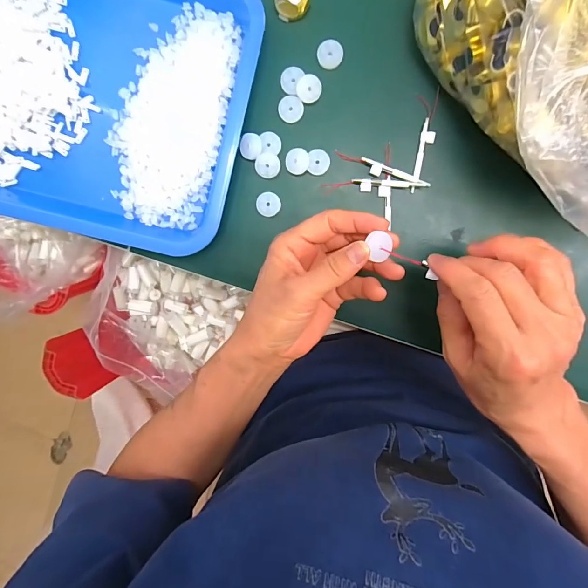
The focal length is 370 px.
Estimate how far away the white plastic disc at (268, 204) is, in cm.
31.7
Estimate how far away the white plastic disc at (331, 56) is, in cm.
30.0
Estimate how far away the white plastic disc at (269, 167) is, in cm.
30.9
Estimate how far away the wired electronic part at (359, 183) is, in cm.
30.5
